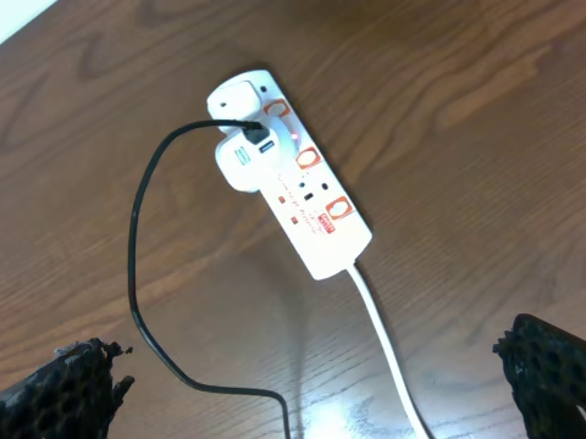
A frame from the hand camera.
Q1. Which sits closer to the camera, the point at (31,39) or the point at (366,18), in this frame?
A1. point at (366,18)

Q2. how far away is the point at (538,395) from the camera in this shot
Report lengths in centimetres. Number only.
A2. 8

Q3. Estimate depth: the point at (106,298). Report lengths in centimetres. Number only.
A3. 42

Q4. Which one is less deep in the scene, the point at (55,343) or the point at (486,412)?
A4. point at (486,412)

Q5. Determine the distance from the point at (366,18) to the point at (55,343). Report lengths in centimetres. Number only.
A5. 47

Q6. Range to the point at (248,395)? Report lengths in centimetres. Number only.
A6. 39

